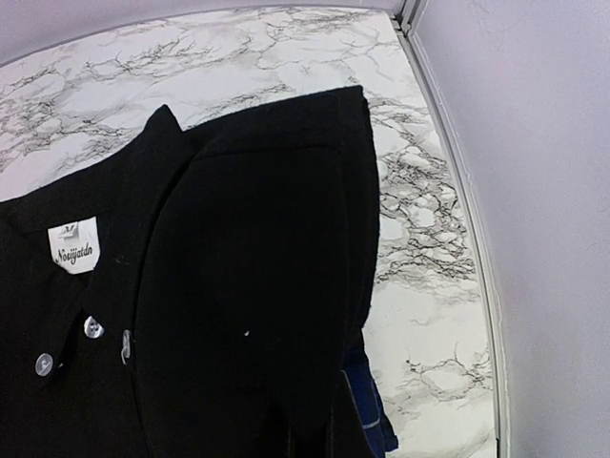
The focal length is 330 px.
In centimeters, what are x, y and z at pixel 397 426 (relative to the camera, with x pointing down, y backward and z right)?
(18.5, -25.6, 9.3)

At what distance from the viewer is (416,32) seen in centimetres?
46.5

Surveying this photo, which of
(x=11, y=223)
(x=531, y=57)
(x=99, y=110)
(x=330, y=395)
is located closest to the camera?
(x=330, y=395)

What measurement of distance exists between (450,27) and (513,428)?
52.6 centimetres

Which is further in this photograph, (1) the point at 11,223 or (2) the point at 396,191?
(2) the point at 396,191

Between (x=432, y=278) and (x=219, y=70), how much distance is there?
0.345 m

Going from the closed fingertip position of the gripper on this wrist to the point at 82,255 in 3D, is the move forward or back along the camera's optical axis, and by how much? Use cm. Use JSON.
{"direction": "forward", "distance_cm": 4.8}

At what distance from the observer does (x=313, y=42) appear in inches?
15.71

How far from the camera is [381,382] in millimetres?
270

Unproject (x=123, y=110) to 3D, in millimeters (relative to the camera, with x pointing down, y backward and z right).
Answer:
(-143, -348, -213)

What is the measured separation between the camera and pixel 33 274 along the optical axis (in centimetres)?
12.9

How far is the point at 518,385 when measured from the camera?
11.31 inches

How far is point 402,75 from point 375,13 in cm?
14.3

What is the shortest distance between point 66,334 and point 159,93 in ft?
1.065

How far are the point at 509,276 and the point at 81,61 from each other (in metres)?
0.645

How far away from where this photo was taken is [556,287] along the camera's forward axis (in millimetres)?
250

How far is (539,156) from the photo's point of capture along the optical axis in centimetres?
26.8

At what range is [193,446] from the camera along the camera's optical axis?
0.290 feet

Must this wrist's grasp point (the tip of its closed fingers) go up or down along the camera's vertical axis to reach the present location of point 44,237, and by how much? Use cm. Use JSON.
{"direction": "up", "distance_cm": 4.6}

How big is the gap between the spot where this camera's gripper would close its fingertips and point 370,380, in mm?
109

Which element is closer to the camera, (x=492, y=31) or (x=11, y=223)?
(x=11, y=223)

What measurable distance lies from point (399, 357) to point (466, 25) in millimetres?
416

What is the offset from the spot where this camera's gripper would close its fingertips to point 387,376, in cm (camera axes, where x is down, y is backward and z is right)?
(8.5, -17.8, 8.1)

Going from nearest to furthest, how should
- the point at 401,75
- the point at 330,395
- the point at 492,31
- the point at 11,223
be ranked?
the point at 330,395 < the point at 11,223 < the point at 492,31 < the point at 401,75

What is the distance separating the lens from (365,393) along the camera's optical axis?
0.593ft

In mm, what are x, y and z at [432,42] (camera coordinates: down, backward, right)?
(-290, -434, 213)

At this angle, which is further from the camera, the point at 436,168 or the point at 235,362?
the point at 436,168
